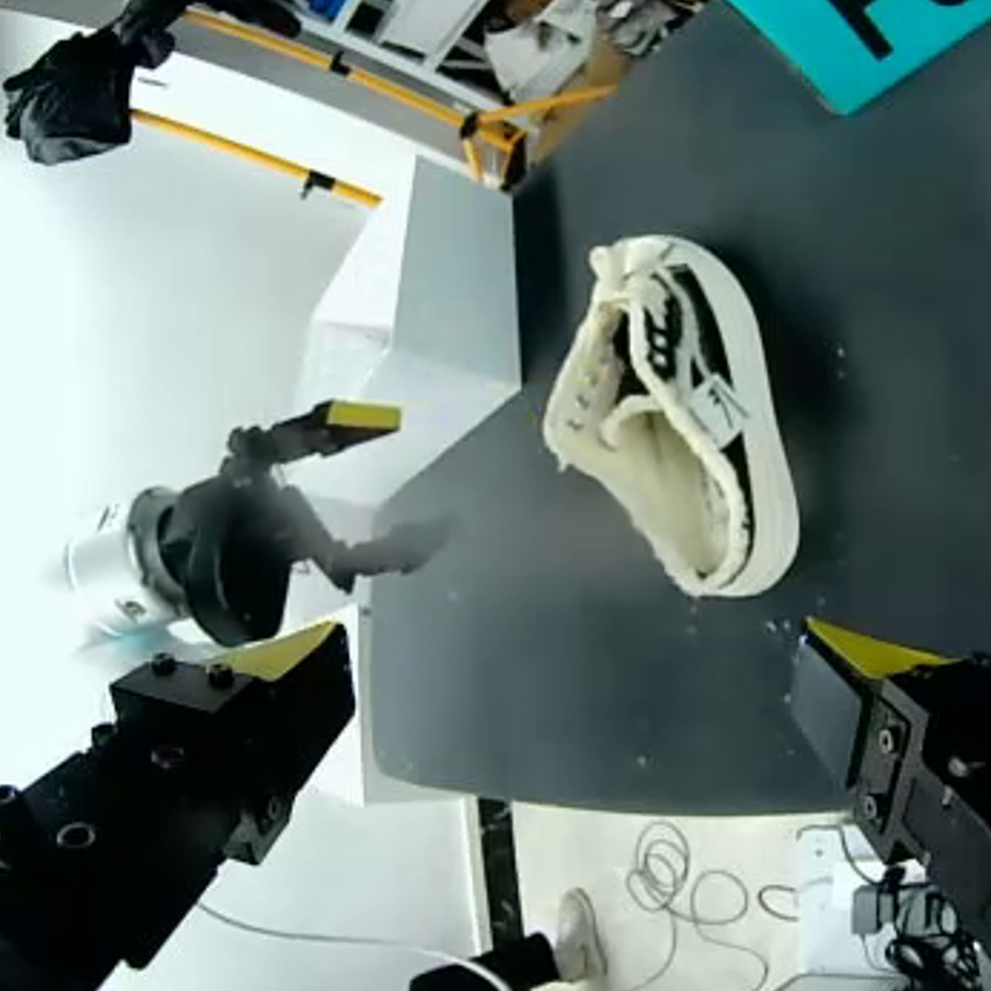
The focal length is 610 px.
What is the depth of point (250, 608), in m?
0.30
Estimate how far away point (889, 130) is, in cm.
32.0
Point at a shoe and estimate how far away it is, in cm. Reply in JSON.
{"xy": [660, 402], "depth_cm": 30.8}
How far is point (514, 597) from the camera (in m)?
0.52
